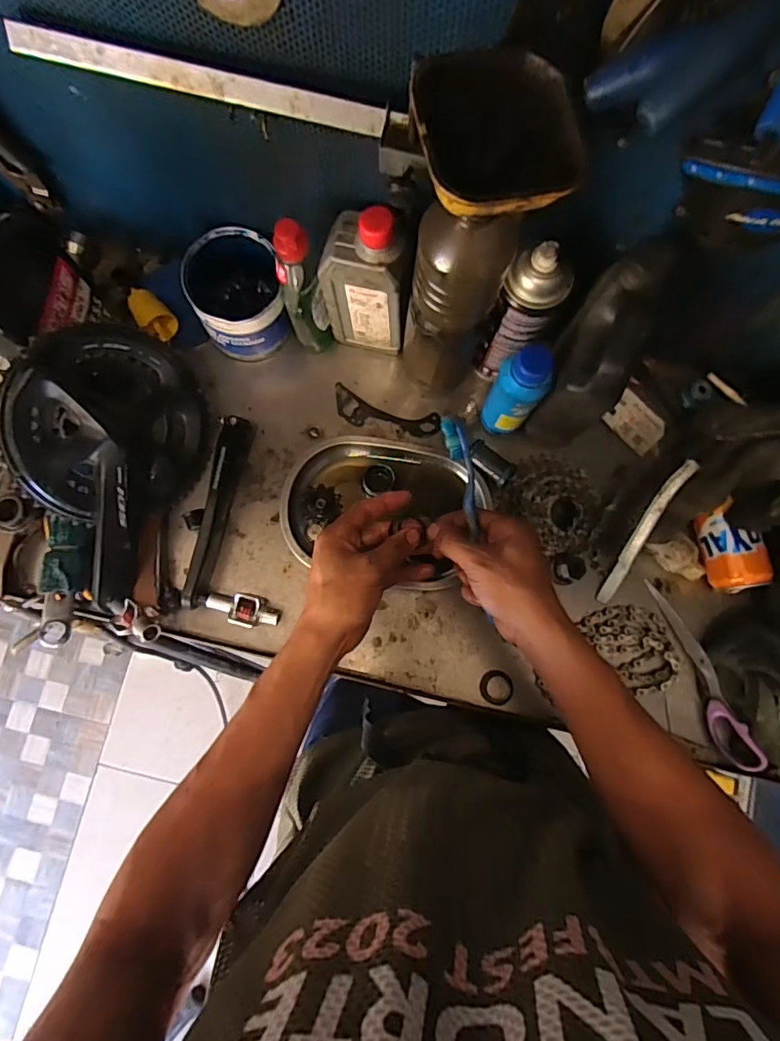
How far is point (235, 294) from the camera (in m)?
0.527
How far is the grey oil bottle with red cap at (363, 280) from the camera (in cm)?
52.1
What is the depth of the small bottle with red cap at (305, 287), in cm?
53.8
